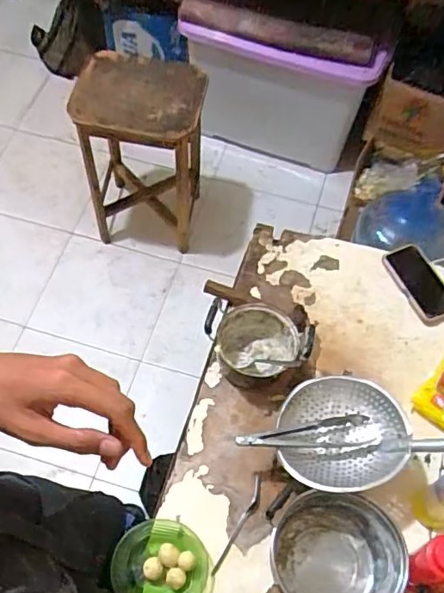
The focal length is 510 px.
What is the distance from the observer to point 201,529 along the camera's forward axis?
2.545ft

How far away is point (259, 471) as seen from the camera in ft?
2.73

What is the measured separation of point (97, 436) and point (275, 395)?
22.25 inches

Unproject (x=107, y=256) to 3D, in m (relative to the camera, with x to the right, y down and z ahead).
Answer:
(-0.396, -0.117, 1.811)

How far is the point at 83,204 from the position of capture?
185.6 centimetres

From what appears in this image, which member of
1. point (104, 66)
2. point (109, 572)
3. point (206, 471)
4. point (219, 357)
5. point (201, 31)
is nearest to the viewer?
point (109, 572)

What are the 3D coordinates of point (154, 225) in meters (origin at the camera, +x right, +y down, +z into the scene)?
(-0.242, -0.224, 1.875)

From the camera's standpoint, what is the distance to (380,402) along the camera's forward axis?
2.693ft

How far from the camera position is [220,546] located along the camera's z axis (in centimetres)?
76.2

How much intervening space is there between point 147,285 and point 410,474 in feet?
3.68

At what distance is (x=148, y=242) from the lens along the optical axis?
185.8cm

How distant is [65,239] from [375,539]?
143.6 centimetres

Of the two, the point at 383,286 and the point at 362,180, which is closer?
the point at 383,286

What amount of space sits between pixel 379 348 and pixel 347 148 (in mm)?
1143

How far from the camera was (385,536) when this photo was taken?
0.73m

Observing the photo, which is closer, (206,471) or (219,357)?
(206,471)

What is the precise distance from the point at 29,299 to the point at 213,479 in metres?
1.13

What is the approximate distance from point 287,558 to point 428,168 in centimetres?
141.6

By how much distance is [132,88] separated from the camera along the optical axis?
1.50m

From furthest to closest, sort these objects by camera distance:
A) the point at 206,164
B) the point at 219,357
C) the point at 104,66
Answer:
the point at 206,164 → the point at 104,66 → the point at 219,357

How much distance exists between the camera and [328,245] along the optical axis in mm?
1099

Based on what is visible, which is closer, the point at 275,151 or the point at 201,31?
the point at 201,31

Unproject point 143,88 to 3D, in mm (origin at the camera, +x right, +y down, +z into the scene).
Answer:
(-212, -515, 1483)
